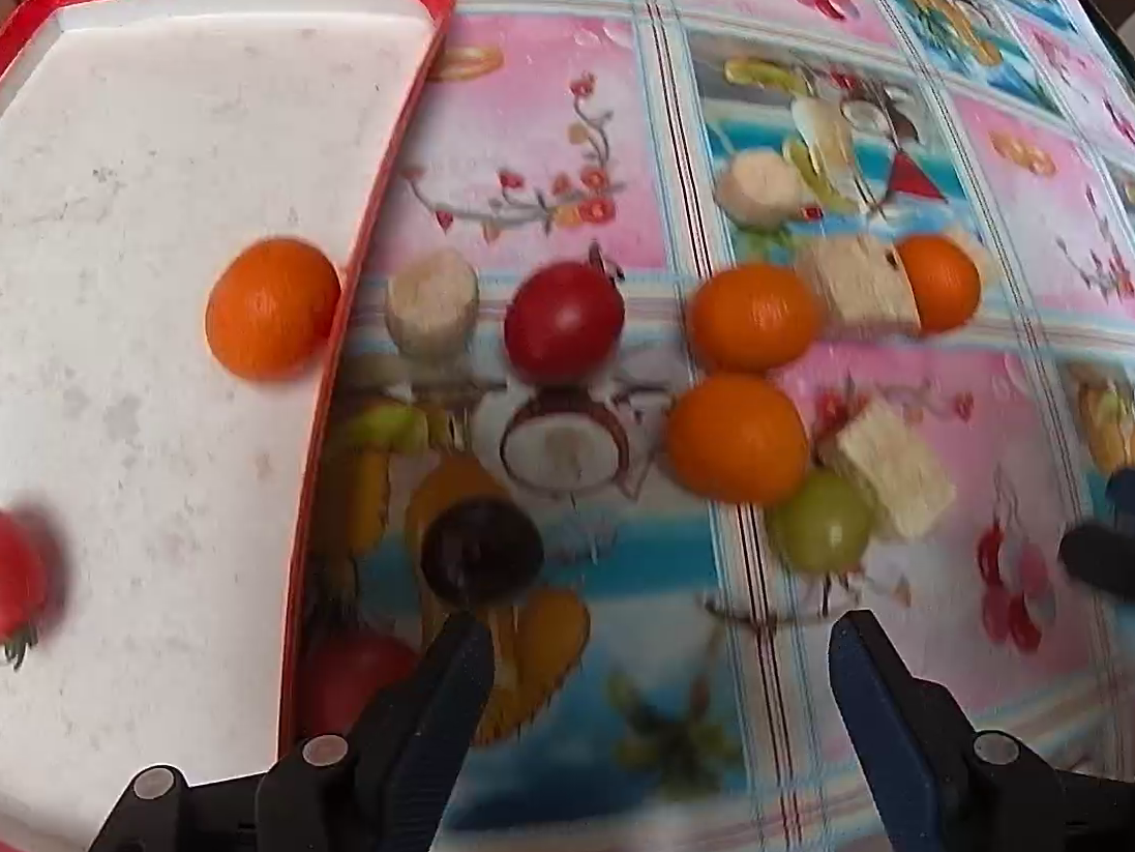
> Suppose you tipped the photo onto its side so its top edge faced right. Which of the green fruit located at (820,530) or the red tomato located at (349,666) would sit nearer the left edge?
the red tomato
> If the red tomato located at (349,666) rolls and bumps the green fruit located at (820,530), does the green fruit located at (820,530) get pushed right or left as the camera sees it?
right
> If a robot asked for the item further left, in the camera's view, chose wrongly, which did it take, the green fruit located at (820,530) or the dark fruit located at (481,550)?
the green fruit
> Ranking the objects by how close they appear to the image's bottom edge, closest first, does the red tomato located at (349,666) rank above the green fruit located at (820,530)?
yes
